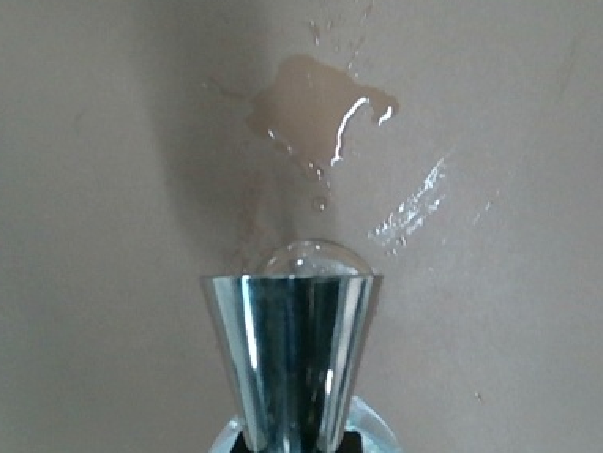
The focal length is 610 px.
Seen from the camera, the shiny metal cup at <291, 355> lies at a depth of 12 centimeters.
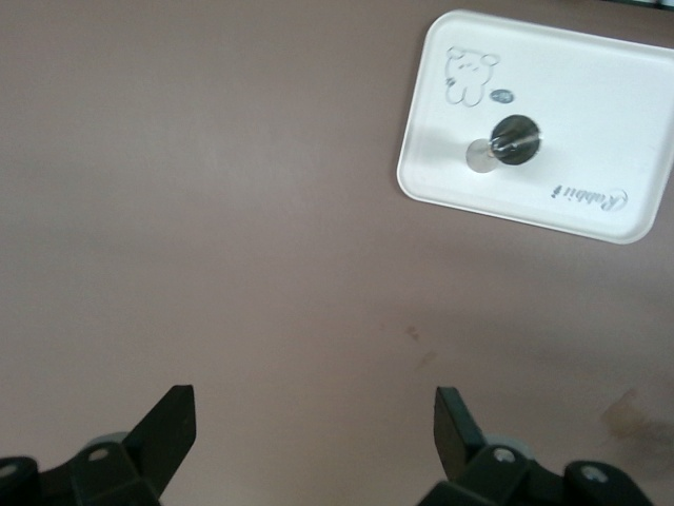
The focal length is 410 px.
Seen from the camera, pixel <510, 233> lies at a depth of 50 centimeters.
